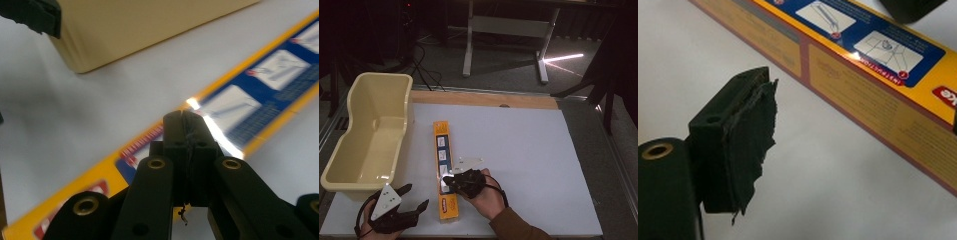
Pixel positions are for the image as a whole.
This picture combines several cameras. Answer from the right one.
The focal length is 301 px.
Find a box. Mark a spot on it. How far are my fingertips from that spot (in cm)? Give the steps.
Where the fingertips would meet: at (862, 99), depth ≈ 11.4 cm
Box: at (820, 43), depth ≈ 19.0 cm
Ahead = object depth - fingertip depth = 19.0 - 11.4 = 7.6 cm
Right of the fingertips ≈ -2.0 cm
Down from the fingertips ≈ -3.0 cm
Straight-line distance = √(ahead² + right² + down²) = √(7.6² + (-2.0)² + (-3.0)²) = 8.4 cm
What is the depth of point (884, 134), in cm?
19.4
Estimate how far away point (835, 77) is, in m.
0.197
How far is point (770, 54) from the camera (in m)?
0.244
